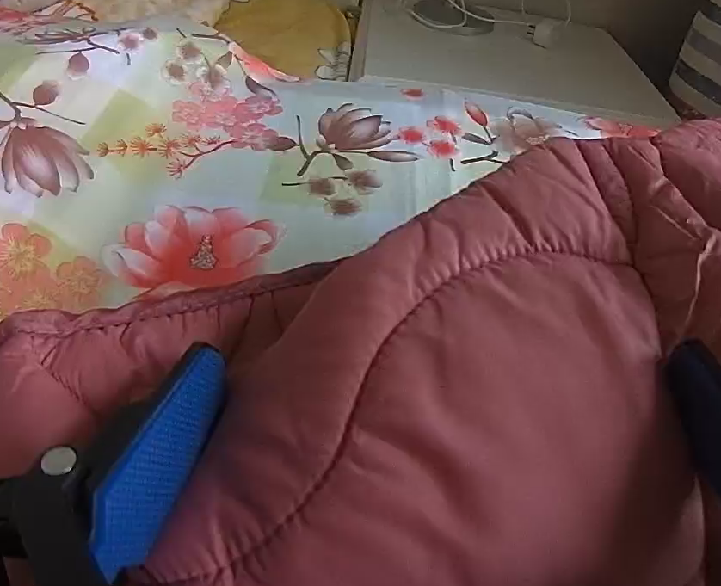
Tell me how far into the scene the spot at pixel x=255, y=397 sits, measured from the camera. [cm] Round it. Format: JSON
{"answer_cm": 11}
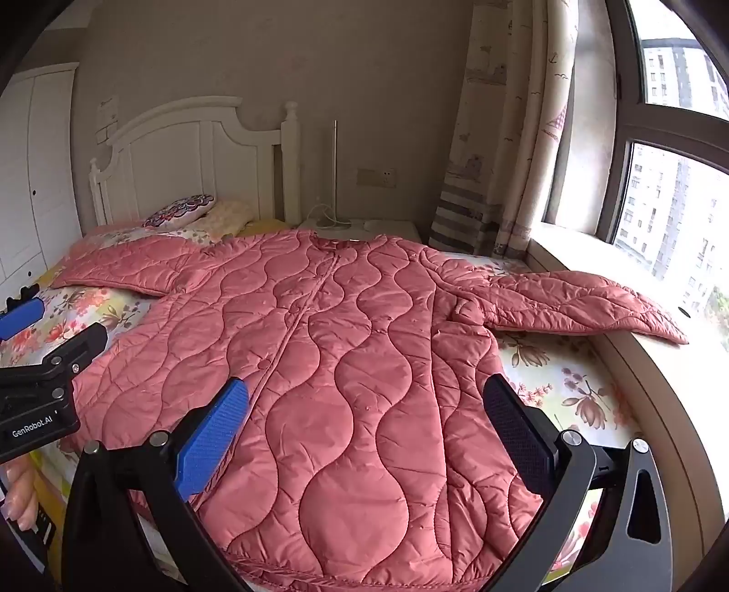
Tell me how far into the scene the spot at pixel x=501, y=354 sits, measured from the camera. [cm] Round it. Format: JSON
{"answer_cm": 34}
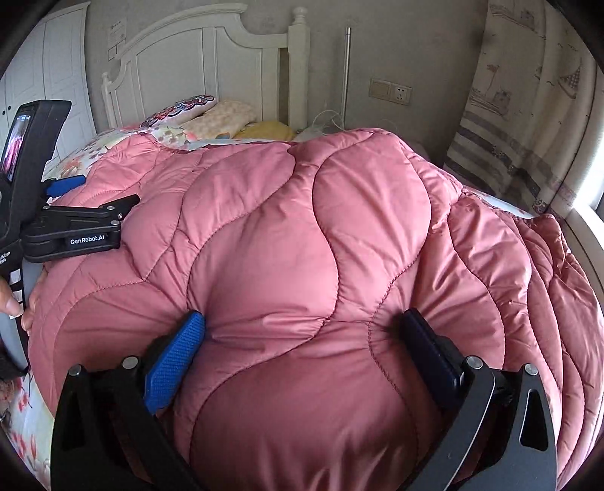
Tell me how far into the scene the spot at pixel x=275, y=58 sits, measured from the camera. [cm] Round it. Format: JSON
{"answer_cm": 75}
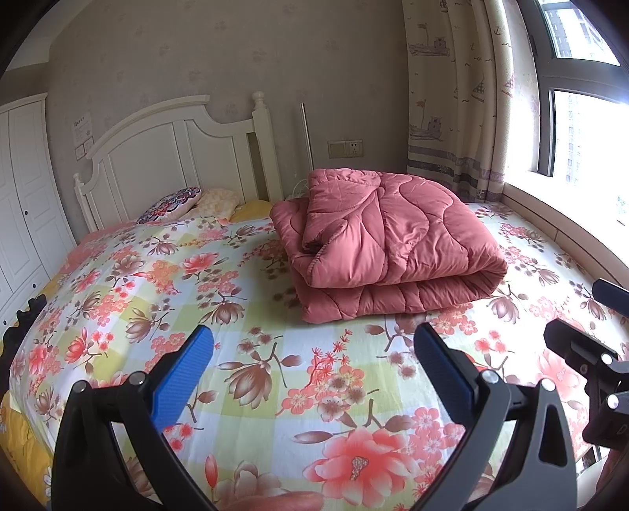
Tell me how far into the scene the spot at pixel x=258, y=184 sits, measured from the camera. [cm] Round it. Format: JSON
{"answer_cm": 121}
